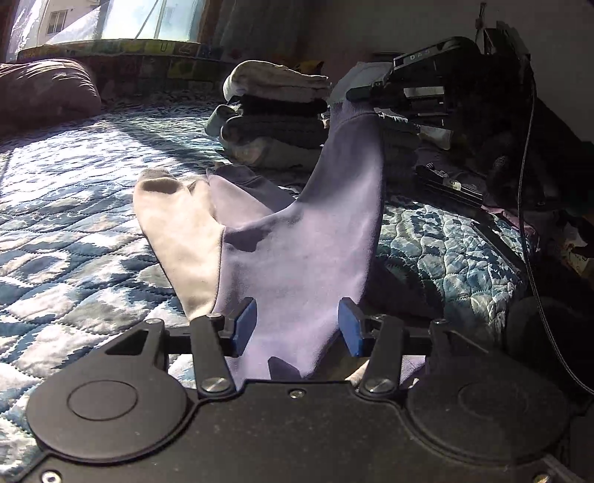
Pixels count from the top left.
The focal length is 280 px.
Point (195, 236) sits 25 centimetres from the camera.
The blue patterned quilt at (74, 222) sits 24 centimetres from the camera.
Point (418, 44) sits 114 centimetres from the camera.
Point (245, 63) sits 47 centimetres from the camera.
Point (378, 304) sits 23 centimetres from the camera.
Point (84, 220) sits 24 centimetres from the camera.
